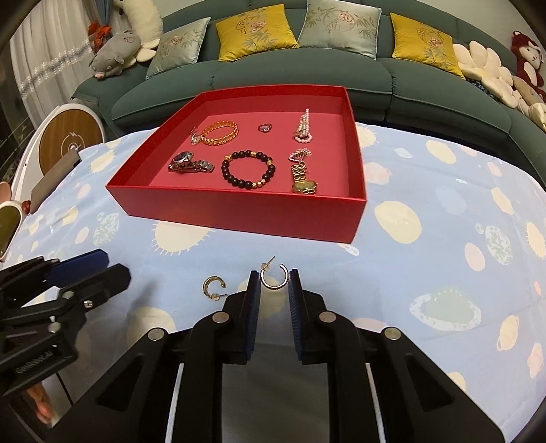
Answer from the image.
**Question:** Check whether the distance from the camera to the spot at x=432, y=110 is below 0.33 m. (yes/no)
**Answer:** no

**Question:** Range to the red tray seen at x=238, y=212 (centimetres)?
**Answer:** 15.6

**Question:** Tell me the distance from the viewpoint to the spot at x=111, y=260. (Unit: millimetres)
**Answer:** 174

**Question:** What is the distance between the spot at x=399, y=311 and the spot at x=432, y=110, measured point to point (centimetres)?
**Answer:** 83.7

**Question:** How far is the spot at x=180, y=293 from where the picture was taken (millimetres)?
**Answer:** 149

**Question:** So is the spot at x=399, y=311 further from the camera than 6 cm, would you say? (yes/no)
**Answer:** yes

